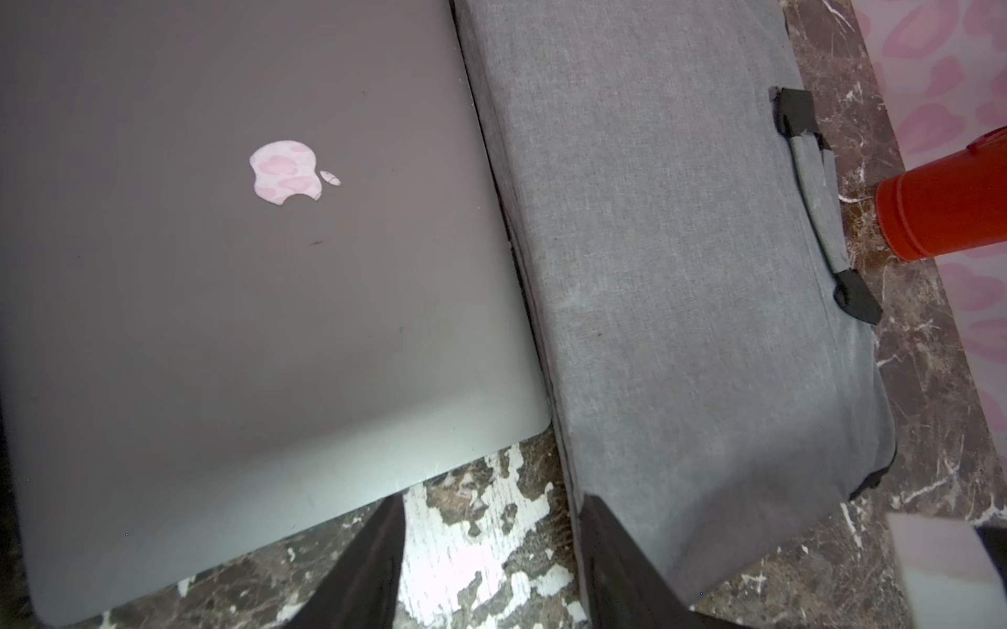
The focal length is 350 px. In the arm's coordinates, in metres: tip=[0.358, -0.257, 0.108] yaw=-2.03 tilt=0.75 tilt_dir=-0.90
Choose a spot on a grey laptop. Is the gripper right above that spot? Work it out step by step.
Grey laptop: pixel (256, 361)
Going straight down, the gripper lands at: (429, 457)
Gap right in the image ≈ -0.077 m
Gap up in the image ≈ 0.042 m
Image right, in the arm's axes = (cos(yaw), sin(yaw)) = (cos(-2.03), sin(-2.03)) = (-0.443, -0.896)
Image up, in the arm's axes = (-sin(yaw), cos(yaw)) = (0.896, -0.443)
Move = gap right · image right + gap up · image up = -0.077 · (-0.443, -0.896) + 0.042 · (0.896, -0.443) = (0.072, 0.050) m
Goal = tip + move = (0.358, -0.257) + (0.072, 0.050) = (0.430, -0.207) m
Distance to move = √(0.072² + 0.050²) = 0.088 m
Lined up (within 0.02 m)? 0.088 ≥ 0.02, so no
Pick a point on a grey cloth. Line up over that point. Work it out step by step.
Grey cloth: pixel (721, 404)
Going straight down, the gripper lands at: (429, 457)
Gap right in the image ≈ 0.157 m
Gap up in the image ≈ 0.022 m
Image right, in the arm's axes = (cos(yaw), sin(yaw)) = (cos(-2.03), sin(-2.03)) = (-0.443, -0.896)
Image up, in the arm's axes = (-sin(yaw), cos(yaw)) = (0.896, -0.443)
Move = gap right · image right + gap up · image up = 0.157 · (-0.443, -0.896) + 0.022 · (0.896, -0.443) = (-0.050, -0.150) m
Goal = tip + move = (0.358, -0.257) + (-0.050, -0.150) = (0.308, -0.407) m
Distance to move = √((-0.050)² + (-0.150)²) = 0.158 m
Lined up before moving (within 0.02 m)? 0.158 ≥ 0.02, so no
